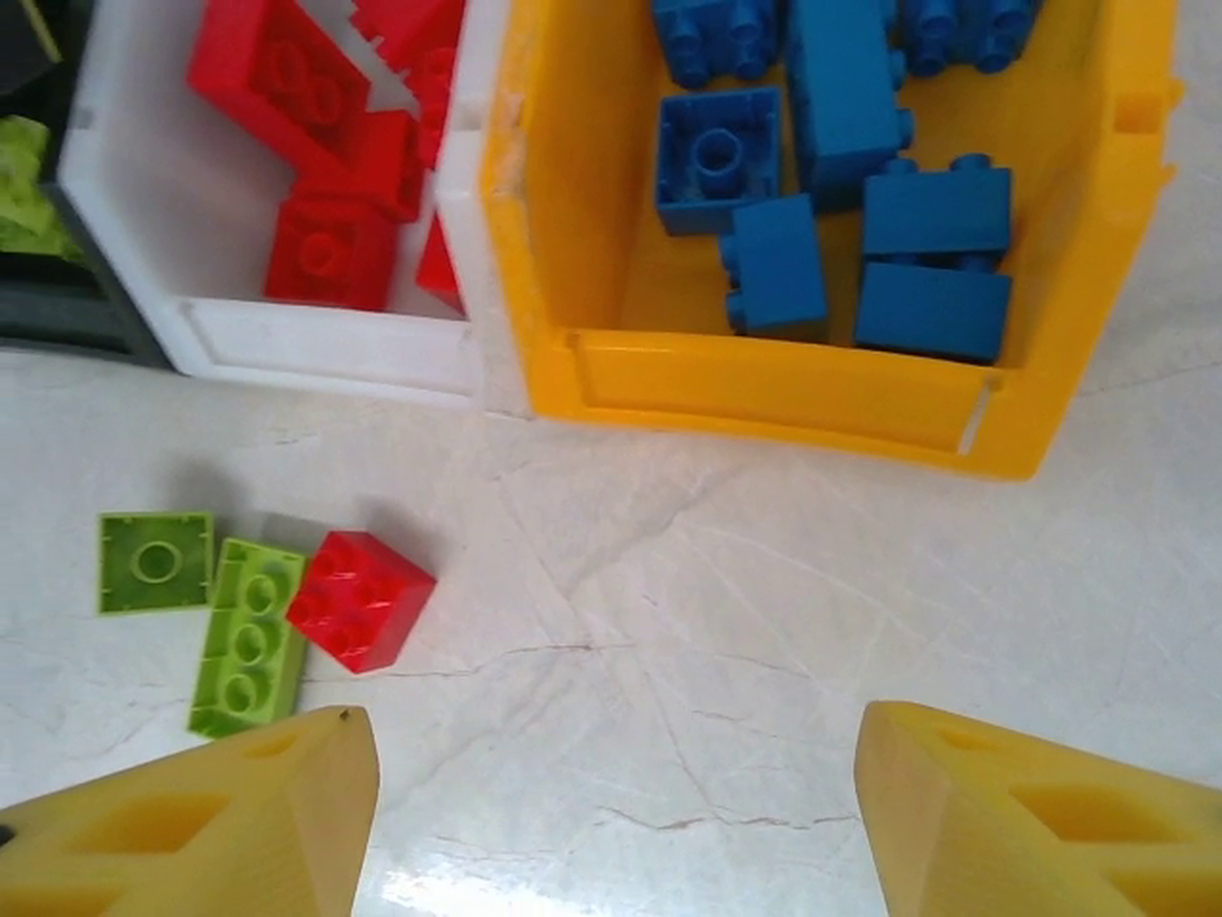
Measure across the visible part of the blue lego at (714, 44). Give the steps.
Real span ≈ 3.2 cm
Edge pixels: (661, 44), (778, 44)
Apparent span = 778 - 661 = 117 px
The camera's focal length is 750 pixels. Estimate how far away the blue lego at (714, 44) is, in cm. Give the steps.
Distance from the camera = focal length · real span / apparent span = 750 · 3.2 / 117 = 20.5 cm
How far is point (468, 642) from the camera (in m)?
0.228
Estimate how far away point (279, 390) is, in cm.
26.0
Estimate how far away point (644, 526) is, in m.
0.217
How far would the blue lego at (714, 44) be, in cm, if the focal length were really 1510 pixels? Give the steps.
Distance from the camera = focal length · real span / apparent span = 1510 · 3.2 / 117 = 41.3 cm
